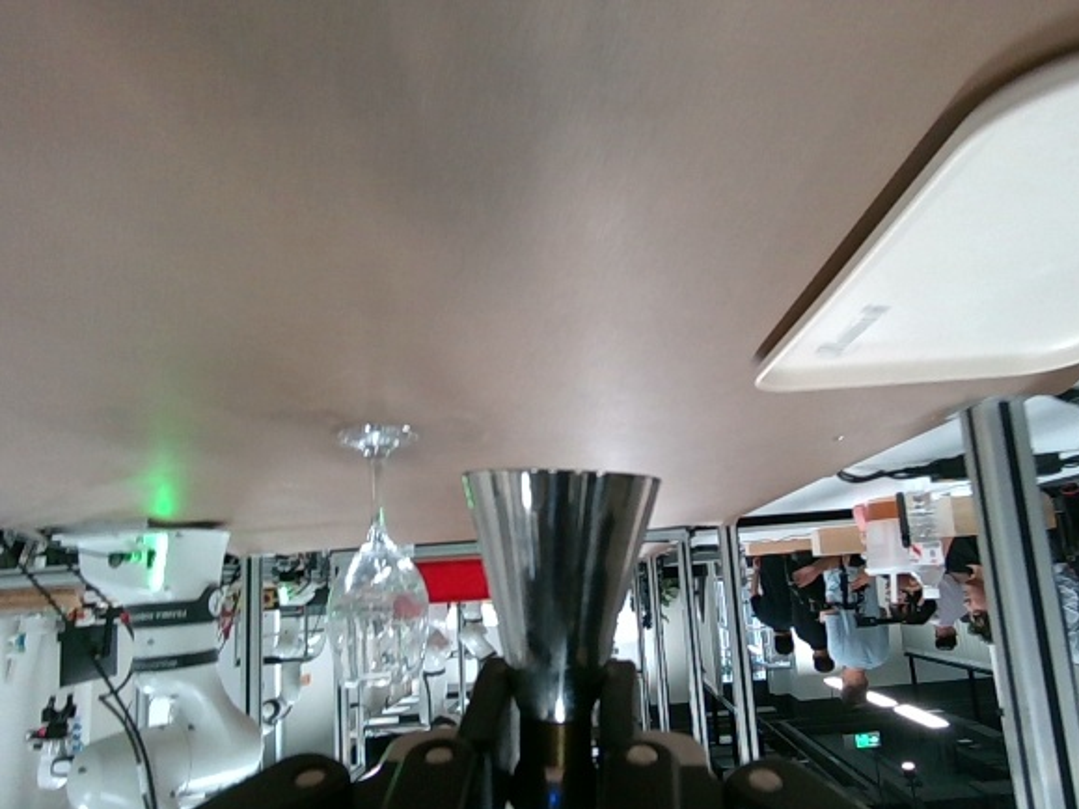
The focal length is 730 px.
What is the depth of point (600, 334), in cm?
39.5
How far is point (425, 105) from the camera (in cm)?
20.0
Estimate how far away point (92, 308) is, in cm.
31.1
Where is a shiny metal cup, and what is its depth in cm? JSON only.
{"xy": [561, 532], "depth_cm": 13.6}
